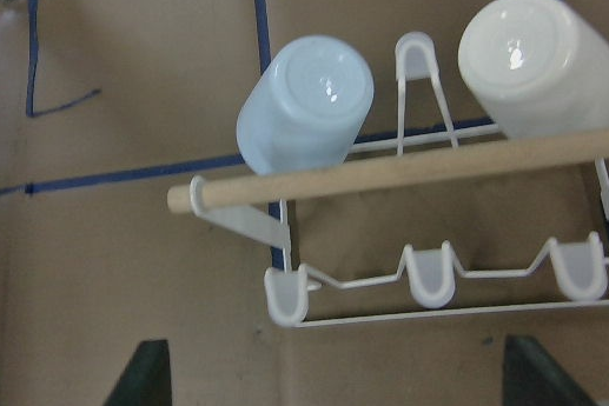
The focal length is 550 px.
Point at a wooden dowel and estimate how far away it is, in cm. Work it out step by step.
Location: (421, 173)
Edge pixels: (416, 153), (420, 183)
Size in the image = sqrt((420 - 416)**2 + (183 - 153)**2) = 30 px
Actual size ~ 1.4 cm
Distance from the camera = focal length * actual size / size in the image = 550 * 1.4 / 30 = 25.7 cm
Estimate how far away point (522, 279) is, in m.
0.380
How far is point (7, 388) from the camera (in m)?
0.462
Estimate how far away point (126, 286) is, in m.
0.458
